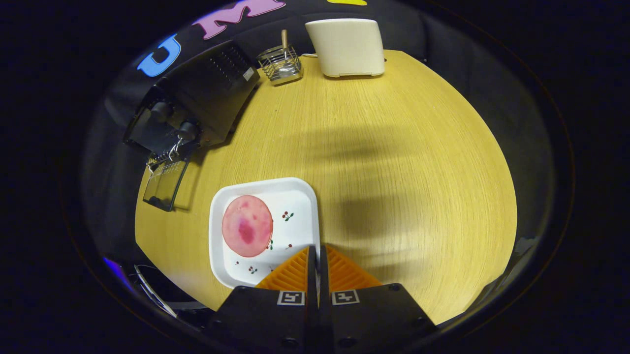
The distance between the lens and the round yellow wooden table at pixel 393,147 is 18 cm.
When the white square tray at pixel 300,206 and point 295,123 are compared by camera distance, the farther is point 295,123.
Between point 397,156 and the open black toaster oven at pixel 197,103, the distance is 29 cm.
The camera is separated from the open black toaster oven at pixel 197,103 by 16 cm.
From the camera's viewpoint, the closer of point 311,120 and point 362,178 is point 362,178.
Between the white square tray at pixel 300,206 and the round yellow wooden table at pixel 393,147, the distance is 14 cm.
Straight-line distance, point 311,120 to point 218,280: 29 cm.
